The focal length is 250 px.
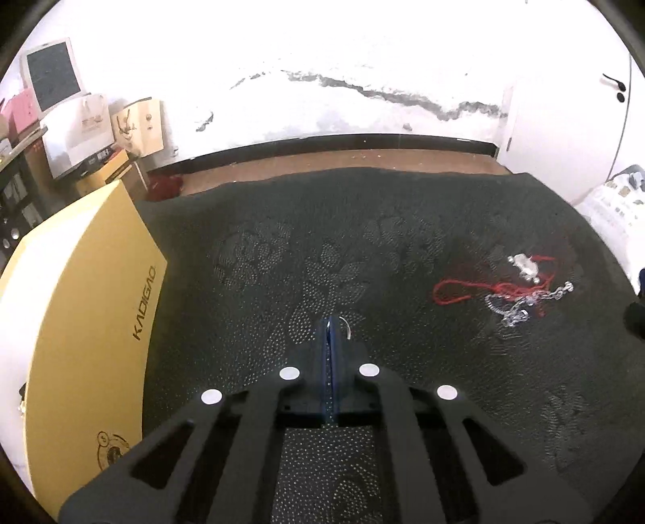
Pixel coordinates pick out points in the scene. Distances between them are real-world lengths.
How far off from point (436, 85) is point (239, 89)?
3.795 feet

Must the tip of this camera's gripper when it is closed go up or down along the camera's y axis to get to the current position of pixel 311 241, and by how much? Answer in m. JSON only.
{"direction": "up", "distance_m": 0.054}

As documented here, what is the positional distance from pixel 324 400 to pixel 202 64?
1538 mm

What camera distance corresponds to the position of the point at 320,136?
1346mm

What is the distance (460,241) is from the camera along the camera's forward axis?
0.768ft

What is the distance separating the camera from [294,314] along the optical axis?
0.620 ft

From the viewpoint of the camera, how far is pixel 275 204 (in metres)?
0.29

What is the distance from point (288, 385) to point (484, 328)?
0.17 meters

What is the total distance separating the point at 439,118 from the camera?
1271 mm

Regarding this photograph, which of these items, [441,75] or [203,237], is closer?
[203,237]

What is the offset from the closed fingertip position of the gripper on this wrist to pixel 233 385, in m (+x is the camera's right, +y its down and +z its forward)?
(-0.063, 0.053, 0.019)

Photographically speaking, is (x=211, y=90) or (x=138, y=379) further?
(x=211, y=90)

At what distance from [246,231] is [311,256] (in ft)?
0.27

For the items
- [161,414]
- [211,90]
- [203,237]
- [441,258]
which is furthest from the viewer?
[211,90]

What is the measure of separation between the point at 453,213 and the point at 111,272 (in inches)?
13.68

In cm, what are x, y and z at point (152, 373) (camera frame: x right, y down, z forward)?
(-13.9, 9.2, 15.1)

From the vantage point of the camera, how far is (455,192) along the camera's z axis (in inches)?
11.76

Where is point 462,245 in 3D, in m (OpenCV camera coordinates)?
(0.147, -0.016, 0.230)

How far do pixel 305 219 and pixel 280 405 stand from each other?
0.719ft

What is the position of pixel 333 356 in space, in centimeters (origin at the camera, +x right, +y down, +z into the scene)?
(0.4, 3.6, 8.9)

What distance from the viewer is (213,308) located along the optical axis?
7.63 inches

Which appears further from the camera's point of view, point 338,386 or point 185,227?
point 185,227

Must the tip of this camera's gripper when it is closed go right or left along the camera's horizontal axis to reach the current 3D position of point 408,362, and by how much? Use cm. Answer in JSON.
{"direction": "right", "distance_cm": 6.1}

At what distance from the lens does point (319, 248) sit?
235 mm

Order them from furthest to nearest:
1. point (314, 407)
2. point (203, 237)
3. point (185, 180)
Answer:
point (185, 180) → point (203, 237) → point (314, 407)

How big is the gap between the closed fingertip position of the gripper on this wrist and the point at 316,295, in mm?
70

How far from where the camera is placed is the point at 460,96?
3.759 feet
